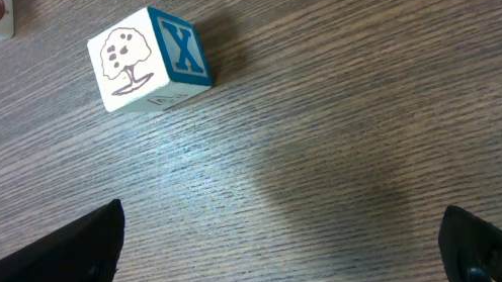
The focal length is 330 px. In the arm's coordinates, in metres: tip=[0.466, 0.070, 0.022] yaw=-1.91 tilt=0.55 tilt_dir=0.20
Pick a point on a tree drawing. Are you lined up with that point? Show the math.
Tree drawing: pixel (124, 51)
Going straight down, the gripper lands at: (308, 194)
Error right in the image ≈ -0.061 m
Error up in the image ≈ 0.053 m
Image right, in the arm's axes = (cos(yaw), sin(yaw)) = (cos(-1.91), sin(-1.91)) = (-0.333, -0.943)
Image up, in the arm's axes = (-sin(yaw), cos(yaw)) = (0.943, -0.333)
Move = error right × image right + error up × image up = -0.061 × (-0.333, -0.943) + 0.053 × (0.943, -0.333) = (0.070, 0.040) m
New position = tip + move = (0.466, 0.070) + (0.070, 0.040) = (0.536, 0.110) m
Distance to move = √(0.070² + 0.040²) = 0.081 m
Lined up (within 0.02 m)? 0.081 ≥ 0.02, so no
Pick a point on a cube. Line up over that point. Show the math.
Cube: pixel (147, 56)
Going straight down, the gripper lands at: (308, 194)
Error right in the image ≈ -0.051 m
Error up in the image ≈ 0.051 m
Image right, in the arm's axes = (cos(yaw), sin(yaw)) = (cos(-1.91), sin(-1.91)) = (-0.333, -0.943)
Image up, in the arm's axes = (-sin(yaw), cos(yaw)) = (0.943, -0.333)
Move = error right × image right + error up × image up = -0.051 × (-0.333, -0.943) + 0.051 × (0.943, -0.333) = (0.065, 0.031) m
New position = tip + move = (0.466, 0.070) + (0.065, 0.031) = (0.531, 0.101) m
Distance to move = √(0.065² + 0.031²) = 0.072 m
Lined up to begin with (within 0.02 m)? 0.072 ≥ 0.02, so no
